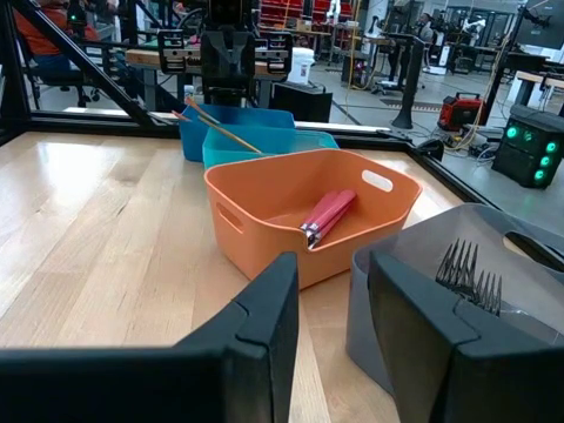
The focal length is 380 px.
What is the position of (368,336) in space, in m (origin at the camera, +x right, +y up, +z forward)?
(0.060, -0.087, 0.263)

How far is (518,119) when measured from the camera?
3.21 metres

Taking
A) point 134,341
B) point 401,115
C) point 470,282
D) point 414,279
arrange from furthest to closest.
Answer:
point 401,115, point 470,282, point 134,341, point 414,279

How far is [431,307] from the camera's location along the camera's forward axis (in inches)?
2.78

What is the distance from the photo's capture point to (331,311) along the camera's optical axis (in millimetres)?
321

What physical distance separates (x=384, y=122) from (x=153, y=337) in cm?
351.3

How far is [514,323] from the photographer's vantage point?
12.86 inches

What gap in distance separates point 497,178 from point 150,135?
3.29 m

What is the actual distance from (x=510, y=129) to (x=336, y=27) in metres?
2.05

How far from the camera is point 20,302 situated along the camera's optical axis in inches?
11.64

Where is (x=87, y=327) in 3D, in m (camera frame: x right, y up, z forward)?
(-0.142, -0.085, 0.281)

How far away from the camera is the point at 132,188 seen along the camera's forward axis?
50.8cm

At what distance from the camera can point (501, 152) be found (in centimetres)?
340.7

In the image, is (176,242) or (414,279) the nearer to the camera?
(414,279)

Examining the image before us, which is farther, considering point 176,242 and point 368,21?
point 368,21

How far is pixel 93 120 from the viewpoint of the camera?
75.8cm

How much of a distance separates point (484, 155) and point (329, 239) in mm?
3866

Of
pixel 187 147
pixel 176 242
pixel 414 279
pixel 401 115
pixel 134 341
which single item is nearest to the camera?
pixel 414 279

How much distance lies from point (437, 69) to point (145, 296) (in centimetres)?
469.8

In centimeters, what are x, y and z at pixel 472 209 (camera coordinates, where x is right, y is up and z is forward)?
(18.5, 0.2, 36.3)

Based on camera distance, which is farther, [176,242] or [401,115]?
[401,115]

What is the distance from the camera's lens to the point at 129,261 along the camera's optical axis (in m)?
0.35

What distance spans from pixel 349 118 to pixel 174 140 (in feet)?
9.76
